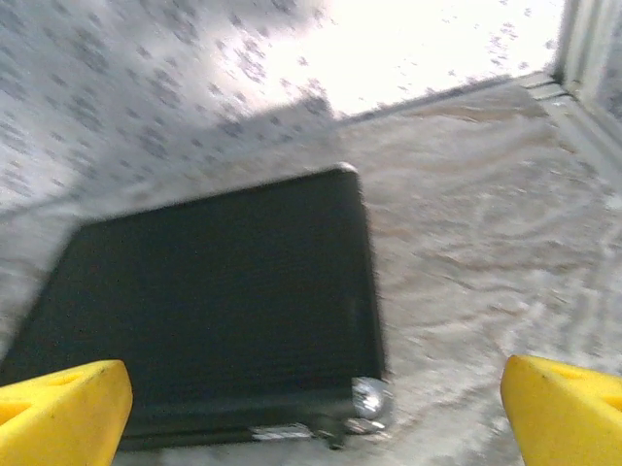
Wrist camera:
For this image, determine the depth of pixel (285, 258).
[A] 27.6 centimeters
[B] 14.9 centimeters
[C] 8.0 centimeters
[A]
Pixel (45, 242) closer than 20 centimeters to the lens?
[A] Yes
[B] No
[B]
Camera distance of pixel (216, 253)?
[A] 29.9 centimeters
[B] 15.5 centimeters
[A]
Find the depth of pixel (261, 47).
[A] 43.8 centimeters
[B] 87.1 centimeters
[A]
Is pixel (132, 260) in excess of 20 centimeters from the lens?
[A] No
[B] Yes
[B]
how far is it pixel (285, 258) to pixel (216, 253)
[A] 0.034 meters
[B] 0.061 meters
[B]
